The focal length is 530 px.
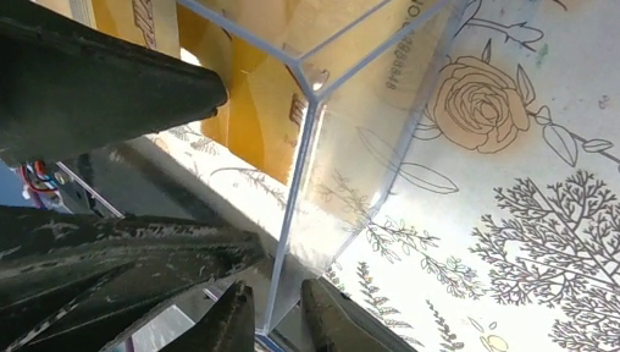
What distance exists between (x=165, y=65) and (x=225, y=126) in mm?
36

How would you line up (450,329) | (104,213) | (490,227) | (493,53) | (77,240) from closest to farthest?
1. (77,240)
2. (493,53)
3. (490,227)
4. (450,329)
5. (104,213)

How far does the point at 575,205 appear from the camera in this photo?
0.450ft

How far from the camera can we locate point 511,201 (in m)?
0.149

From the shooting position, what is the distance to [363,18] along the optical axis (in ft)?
0.439

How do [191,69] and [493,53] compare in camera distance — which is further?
[191,69]

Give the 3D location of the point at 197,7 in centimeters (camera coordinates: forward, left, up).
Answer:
(15.8, 3.3, 4.9)

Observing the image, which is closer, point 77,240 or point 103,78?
point 77,240

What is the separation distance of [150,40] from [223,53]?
0.036m

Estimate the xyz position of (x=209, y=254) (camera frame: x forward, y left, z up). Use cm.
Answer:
(12.6, 2.5, -1.9)

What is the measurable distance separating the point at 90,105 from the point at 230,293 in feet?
0.240

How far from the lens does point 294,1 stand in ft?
0.460

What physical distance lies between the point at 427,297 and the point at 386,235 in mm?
29

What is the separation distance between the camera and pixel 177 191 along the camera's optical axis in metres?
0.279

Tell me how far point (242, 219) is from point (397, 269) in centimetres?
8.6

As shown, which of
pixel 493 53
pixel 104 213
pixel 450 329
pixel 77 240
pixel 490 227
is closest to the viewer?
pixel 77 240

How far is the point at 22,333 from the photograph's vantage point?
0.112 m

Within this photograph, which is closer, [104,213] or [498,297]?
[498,297]

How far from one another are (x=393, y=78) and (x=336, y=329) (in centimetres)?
7.2

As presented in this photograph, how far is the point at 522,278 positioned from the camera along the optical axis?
16.2cm

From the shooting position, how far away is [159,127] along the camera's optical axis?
0.169m

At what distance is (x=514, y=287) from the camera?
0.543 feet

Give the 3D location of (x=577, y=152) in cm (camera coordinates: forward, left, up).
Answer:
(13.0, -6.4, 0.5)
